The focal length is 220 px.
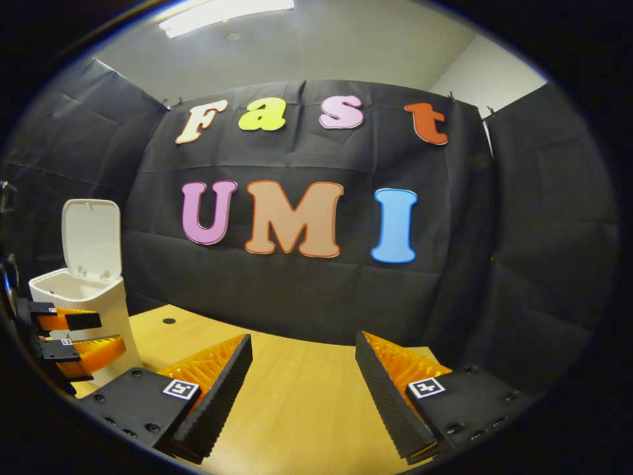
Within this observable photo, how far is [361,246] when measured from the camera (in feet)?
2.380

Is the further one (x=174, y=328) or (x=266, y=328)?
(x=266, y=328)

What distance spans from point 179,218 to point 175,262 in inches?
8.93

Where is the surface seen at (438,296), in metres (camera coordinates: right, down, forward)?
(0.438, 0.223, 0.660)

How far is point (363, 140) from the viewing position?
780 mm

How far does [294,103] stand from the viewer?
2.924 feet

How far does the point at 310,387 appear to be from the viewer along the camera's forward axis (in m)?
0.405

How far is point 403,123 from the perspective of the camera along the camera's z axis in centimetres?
79.0

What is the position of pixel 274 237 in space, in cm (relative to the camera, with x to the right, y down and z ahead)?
(-15.0, -0.4, 77.6)

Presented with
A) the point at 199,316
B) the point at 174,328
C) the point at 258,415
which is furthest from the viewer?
the point at 199,316

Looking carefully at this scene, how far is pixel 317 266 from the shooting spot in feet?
2.426

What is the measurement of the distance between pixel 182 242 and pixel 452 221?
3.589 ft

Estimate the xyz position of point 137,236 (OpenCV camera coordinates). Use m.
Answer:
(-0.916, -0.036, 0.840)

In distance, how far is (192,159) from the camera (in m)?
0.878

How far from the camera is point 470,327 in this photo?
0.630m

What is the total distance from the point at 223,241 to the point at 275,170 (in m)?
0.382

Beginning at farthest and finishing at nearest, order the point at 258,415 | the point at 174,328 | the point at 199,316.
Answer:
the point at 199,316
the point at 174,328
the point at 258,415

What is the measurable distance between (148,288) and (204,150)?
0.823 metres

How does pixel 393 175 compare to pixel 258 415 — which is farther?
pixel 393 175

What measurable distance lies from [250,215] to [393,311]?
0.662 m

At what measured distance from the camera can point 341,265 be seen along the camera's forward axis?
72.7cm

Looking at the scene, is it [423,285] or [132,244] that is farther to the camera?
[132,244]

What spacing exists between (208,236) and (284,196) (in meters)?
0.363
